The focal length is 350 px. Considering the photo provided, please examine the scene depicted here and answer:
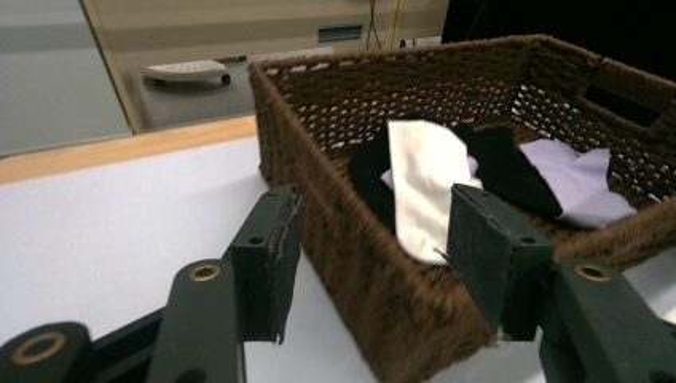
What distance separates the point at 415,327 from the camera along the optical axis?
0.17 meters

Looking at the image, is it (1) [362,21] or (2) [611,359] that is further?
(1) [362,21]

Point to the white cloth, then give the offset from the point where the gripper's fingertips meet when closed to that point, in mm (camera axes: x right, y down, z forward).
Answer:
[423,184], offset (72, -15, 219)

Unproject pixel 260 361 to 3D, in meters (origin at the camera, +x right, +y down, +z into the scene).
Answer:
(-0.053, 0.116, 0.236)

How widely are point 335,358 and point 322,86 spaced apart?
0.813 feet

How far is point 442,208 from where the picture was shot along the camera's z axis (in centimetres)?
32.4

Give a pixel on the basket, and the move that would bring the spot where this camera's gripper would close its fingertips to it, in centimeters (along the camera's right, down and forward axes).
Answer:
(375, 280), offset (1.1, 4.2, 7.9)

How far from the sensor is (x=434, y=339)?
0.17 metres

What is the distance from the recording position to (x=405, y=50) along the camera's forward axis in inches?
14.45

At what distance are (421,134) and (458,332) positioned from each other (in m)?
0.22

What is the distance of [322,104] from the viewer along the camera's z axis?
0.36 meters

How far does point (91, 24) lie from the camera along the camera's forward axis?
110.4 centimetres

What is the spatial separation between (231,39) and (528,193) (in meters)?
1.32

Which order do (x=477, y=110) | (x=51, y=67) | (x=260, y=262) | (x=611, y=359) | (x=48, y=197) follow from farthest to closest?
(x=51, y=67) → (x=477, y=110) → (x=48, y=197) → (x=260, y=262) → (x=611, y=359)

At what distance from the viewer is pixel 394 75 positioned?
0.38 metres

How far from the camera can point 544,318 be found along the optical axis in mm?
71

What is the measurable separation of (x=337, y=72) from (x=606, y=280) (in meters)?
0.32

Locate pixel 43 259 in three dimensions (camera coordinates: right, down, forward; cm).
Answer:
(-24.4, 5.6, 28.5)

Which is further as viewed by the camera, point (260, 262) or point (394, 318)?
point (394, 318)
